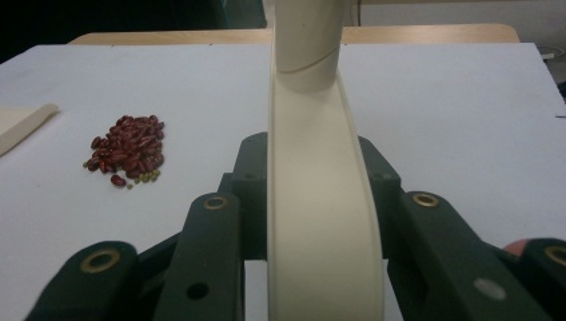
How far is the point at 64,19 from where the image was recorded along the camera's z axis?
0.883 metres

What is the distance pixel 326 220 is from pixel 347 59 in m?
0.312

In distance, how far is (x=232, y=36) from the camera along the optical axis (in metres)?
0.493

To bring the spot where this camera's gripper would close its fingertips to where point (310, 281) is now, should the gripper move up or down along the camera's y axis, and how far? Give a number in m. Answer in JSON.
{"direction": "down", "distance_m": 0.020}

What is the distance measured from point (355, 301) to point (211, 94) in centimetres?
30.8

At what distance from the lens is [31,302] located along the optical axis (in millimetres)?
186

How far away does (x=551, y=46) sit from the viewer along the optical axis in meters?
1.456

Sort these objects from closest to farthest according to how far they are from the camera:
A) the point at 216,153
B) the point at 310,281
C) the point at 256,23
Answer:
the point at 310,281 → the point at 216,153 → the point at 256,23

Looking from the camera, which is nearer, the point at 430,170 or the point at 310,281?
the point at 310,281

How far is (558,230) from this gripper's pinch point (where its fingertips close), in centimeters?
16.1

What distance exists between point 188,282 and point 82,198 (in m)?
0.251

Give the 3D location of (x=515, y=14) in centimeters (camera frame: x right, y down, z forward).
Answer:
(110.6, -69.2, 136.7)

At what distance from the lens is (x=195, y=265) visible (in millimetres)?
54

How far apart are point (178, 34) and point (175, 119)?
12.52 inches

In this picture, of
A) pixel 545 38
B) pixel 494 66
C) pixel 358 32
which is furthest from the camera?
pixel 545 38

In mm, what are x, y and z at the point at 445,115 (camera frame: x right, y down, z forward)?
(139, -38, 247)

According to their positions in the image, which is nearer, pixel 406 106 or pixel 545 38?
pixel 406 106

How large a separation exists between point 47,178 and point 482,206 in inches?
14.21

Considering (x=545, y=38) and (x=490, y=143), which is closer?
(x=490, y=143)

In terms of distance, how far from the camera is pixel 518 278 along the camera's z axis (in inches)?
2.41

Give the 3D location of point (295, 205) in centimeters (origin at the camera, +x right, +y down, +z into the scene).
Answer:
(0.3, 1.1, 7.1)

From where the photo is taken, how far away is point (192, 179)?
241mm

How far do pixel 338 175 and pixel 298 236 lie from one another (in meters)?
0.019

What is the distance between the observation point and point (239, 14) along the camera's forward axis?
1.741m

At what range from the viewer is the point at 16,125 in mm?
319

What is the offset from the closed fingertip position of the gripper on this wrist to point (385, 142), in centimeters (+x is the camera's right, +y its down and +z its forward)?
(7.5, -2.1, 12.4)

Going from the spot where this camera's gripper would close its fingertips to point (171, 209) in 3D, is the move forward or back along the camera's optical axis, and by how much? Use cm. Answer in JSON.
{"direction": "forward", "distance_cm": 10.9}
